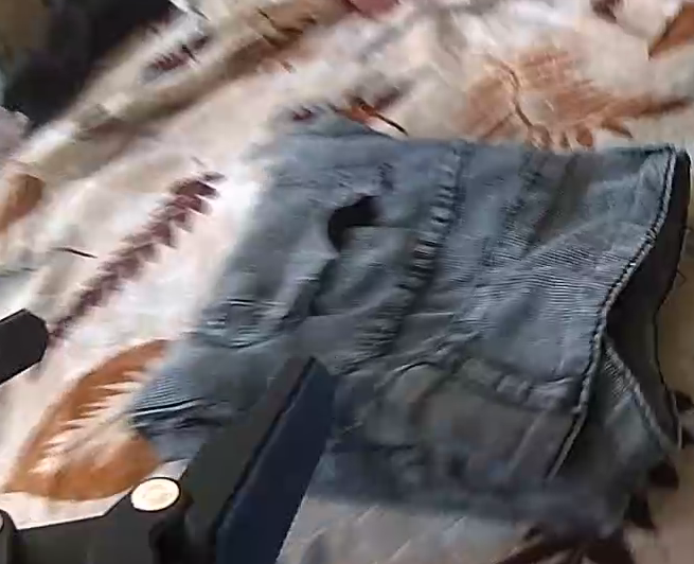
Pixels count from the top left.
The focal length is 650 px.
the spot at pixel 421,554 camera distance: 24.2 centimeters.
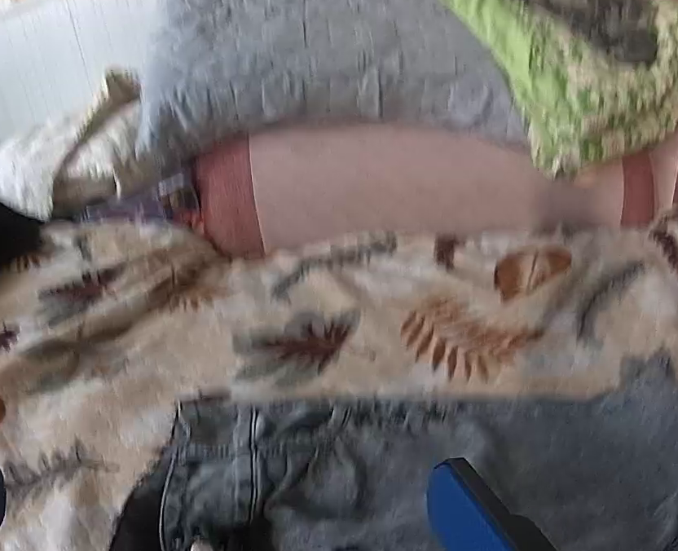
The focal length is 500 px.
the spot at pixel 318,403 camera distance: 44.7 centimeters.
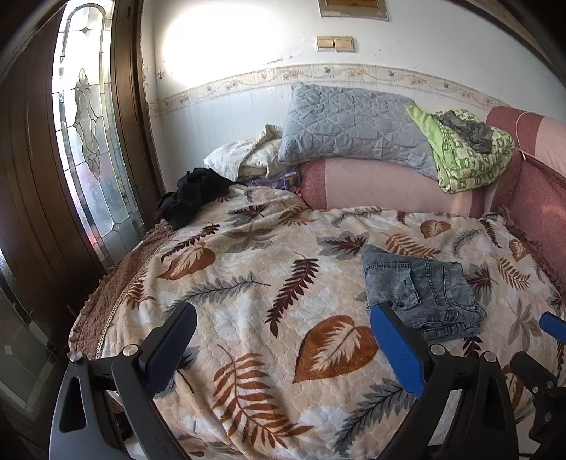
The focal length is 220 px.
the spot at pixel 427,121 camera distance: 57.7 centimeters.
